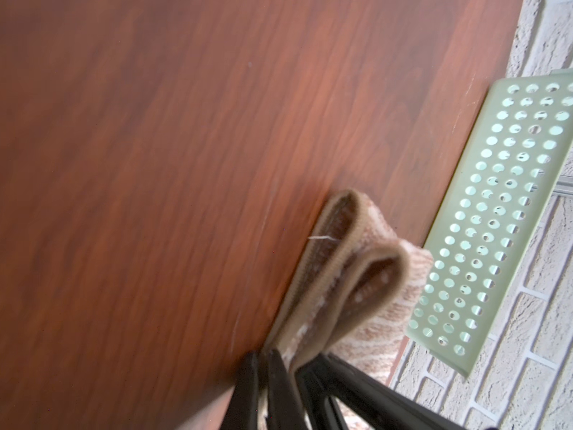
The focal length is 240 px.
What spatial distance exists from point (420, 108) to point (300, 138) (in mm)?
114

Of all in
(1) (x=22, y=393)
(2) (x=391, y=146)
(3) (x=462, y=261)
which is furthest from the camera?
(3) (x=462, y=261)

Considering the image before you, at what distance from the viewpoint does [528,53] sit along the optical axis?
398mm

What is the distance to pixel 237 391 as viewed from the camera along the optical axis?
0.226 feet

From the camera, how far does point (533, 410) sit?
52.1cm

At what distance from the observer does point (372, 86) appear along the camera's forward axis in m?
0.10

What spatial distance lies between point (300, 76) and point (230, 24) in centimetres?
2.5

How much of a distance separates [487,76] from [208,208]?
0.35 meters

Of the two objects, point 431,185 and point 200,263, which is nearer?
point 200,263

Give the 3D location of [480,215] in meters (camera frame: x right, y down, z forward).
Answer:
(0.210, 0.001, 0.283)

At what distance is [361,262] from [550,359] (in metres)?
0.71

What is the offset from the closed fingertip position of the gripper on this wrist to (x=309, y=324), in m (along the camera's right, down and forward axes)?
(0.017, -0.010, 0.006)

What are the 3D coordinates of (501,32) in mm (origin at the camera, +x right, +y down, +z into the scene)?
(213, -171, 264)

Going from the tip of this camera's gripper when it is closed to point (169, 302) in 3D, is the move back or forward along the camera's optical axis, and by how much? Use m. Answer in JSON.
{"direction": "back", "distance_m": 0.036}

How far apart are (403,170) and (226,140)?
0.461ft

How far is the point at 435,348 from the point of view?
0.909 ft

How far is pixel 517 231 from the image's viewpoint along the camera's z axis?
0.27 meters

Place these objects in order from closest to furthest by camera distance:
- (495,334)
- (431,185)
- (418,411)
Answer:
(418,411) < (431,185) < (495,334)

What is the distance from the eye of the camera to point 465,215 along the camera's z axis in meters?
0.29

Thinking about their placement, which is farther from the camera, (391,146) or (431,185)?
(431,185)

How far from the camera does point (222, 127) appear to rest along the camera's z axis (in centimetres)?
5.6

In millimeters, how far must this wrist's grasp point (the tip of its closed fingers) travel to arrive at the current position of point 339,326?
33

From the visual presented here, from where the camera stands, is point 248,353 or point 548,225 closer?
point 248,353

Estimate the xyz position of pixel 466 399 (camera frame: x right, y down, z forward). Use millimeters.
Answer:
(401, 387, 570)

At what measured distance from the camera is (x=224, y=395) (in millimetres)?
87

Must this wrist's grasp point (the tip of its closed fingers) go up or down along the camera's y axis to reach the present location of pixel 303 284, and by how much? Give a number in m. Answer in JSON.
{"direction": "up", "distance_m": 0.026}

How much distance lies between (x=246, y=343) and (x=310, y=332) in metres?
0.03
